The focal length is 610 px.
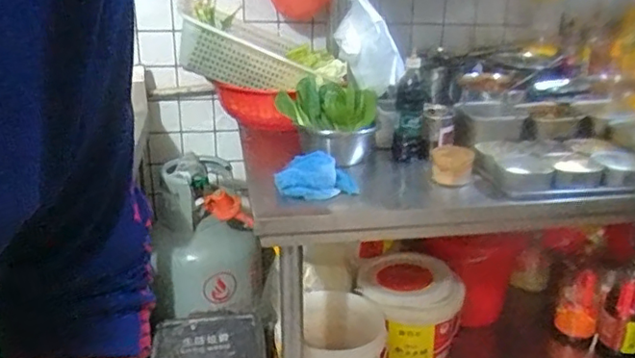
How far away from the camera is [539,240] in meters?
1.908

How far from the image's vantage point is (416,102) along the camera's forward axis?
1.356 m

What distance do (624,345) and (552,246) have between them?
334 millimetres

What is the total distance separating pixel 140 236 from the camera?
437 mm

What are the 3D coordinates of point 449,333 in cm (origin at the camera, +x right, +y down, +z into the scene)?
(35.9, 41.9, 165.8)

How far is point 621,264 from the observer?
68.05 inches

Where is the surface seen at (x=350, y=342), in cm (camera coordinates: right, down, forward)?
(8.7, 42.9, 160.6)

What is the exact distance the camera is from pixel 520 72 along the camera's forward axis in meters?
1.648

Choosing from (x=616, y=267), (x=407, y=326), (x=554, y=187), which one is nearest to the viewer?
(x=554, y=187)

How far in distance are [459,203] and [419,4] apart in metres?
0.847

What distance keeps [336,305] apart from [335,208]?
0.331 metres

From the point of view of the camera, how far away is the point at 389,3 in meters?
1.851

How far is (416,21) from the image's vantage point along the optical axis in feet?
6.092

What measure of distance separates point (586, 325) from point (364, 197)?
847 millimetres

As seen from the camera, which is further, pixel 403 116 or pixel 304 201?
pixel 403 116

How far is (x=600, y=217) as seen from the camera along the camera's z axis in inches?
47.50

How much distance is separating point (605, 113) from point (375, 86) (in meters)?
0.529

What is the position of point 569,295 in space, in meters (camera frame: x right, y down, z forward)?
(0.738, 0.343, 1.793)

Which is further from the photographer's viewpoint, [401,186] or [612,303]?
[612,303]

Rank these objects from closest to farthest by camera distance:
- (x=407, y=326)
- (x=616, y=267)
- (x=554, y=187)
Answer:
(x=554, y=187) < (x=407, y=326) < (x=616, y=267)

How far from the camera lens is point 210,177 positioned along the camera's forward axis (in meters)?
1.679

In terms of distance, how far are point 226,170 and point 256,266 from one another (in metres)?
0.278
